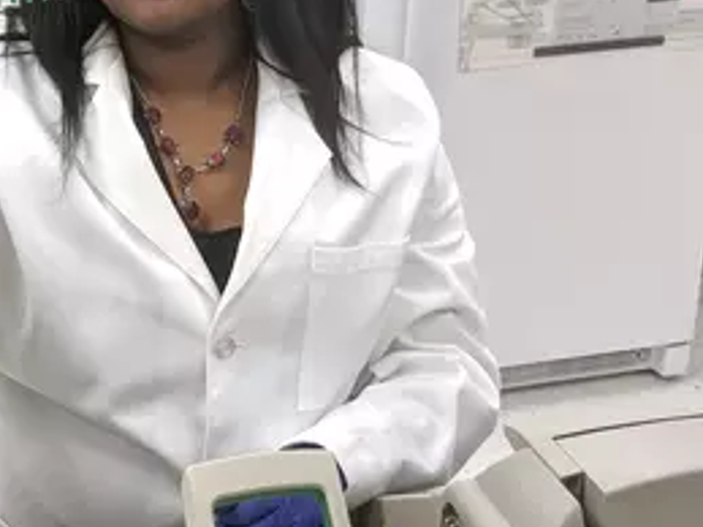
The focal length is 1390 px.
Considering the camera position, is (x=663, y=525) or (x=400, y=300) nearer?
(x=663, y=525)

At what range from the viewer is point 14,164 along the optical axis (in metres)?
1.28

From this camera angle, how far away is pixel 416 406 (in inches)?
53.0

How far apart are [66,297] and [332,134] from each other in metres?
0.32

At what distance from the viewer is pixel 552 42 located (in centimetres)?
276

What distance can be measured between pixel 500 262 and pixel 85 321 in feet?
5.58

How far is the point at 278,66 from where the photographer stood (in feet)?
4.74

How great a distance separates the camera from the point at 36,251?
50.2 inches

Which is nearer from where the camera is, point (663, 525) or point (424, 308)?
point (663, 525)

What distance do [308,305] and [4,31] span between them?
43 cm

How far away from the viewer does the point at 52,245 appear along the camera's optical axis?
1280mm

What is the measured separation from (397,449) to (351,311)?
152 millimetres

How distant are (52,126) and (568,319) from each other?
6.07 ft

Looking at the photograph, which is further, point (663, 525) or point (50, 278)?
point (50, 278)

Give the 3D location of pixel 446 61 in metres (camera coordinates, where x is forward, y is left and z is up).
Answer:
(2.69, -0.18, 0.39)

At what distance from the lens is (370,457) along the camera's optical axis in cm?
126

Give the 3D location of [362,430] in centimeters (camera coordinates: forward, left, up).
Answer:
(128, -1, -15)

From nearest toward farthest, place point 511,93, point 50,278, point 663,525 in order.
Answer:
point 663,525, point 50,278, point 511,93

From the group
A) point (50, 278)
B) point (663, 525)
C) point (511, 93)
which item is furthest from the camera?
point (511, 93)

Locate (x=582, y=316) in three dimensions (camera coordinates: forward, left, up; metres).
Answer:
(3.01, -0.48, -0.11)

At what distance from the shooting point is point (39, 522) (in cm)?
134

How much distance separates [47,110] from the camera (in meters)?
1.33

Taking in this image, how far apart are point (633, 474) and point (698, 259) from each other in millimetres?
2206
